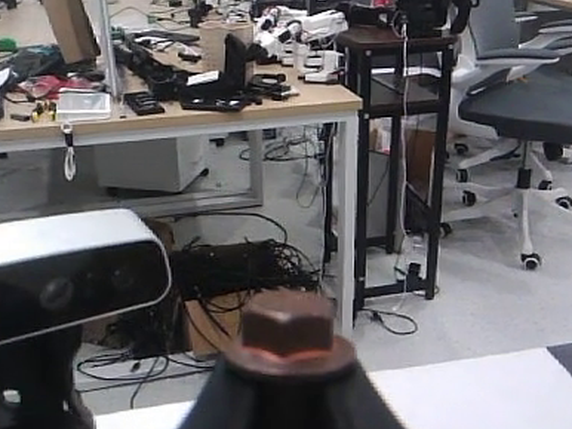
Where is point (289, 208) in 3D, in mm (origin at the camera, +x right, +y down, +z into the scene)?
(15, -25, 2999)

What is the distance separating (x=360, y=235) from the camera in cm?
222.7

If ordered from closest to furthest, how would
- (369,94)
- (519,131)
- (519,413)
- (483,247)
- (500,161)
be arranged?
(519,413), (369,94), (519,131), (483,247), (500,161)

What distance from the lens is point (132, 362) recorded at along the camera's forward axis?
6.621 feet

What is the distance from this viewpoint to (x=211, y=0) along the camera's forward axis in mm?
2962

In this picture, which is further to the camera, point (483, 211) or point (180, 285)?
point (483, 211)

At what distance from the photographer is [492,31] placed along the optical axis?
2470 mm

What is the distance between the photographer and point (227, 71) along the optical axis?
185.8 cm

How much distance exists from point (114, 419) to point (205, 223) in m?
2.17

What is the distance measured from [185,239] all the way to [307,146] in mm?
1006

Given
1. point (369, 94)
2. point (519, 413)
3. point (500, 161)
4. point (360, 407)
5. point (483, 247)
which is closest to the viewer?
point (360, 407)

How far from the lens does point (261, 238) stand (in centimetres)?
276.1

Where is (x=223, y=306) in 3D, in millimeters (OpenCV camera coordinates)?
(-176, 257, 2031)

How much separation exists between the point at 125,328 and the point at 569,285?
4.681 feet

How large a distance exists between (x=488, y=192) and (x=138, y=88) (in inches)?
63.50

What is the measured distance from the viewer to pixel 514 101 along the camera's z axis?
2.61m

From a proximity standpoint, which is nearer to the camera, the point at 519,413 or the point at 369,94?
the point at 519,413

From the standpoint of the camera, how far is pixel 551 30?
9.339 ft

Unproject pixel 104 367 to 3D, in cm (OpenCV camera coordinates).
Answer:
(-50.2, 42.2, 201.9)

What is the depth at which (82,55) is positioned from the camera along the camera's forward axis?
2.08 meters

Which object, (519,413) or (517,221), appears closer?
(519,413)

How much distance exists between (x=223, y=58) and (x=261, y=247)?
62.6 cm

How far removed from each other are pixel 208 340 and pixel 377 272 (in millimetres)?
725
